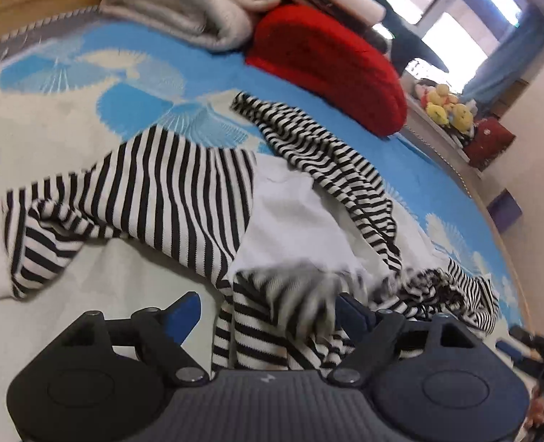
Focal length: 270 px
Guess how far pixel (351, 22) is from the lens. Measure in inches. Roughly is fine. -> 26in.
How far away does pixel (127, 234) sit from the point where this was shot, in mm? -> 227mm.
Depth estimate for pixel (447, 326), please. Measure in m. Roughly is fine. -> 0.08m.
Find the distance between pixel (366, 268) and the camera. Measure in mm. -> 343mm.
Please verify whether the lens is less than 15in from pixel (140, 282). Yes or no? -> Yes.
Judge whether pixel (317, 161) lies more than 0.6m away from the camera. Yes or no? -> No.
